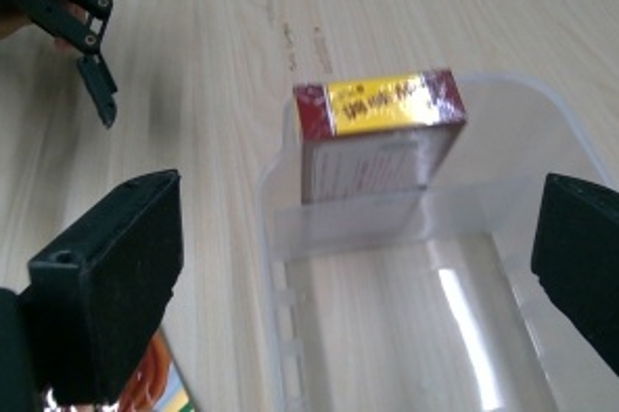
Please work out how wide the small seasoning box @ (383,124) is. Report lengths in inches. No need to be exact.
2 in, roughly.

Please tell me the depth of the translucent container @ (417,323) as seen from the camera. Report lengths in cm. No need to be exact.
Roughly 24 cm from the viewpoint.

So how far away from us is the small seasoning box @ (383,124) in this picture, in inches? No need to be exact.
That's 6 in.

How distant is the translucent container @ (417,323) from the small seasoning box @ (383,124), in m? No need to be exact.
That's roughly 0.13 m.

